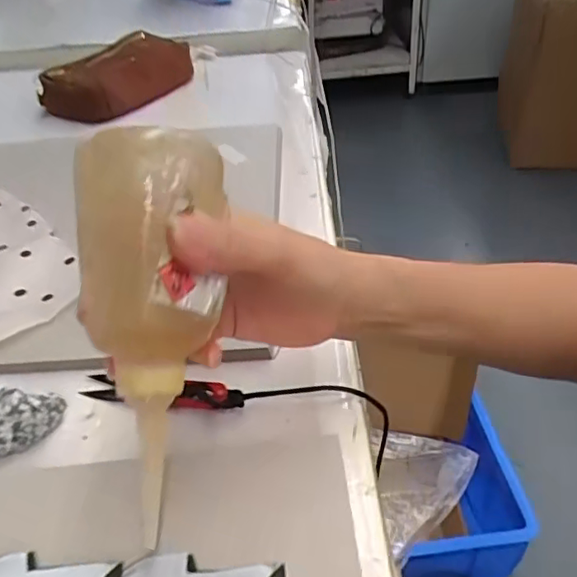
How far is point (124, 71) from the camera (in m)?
0.753
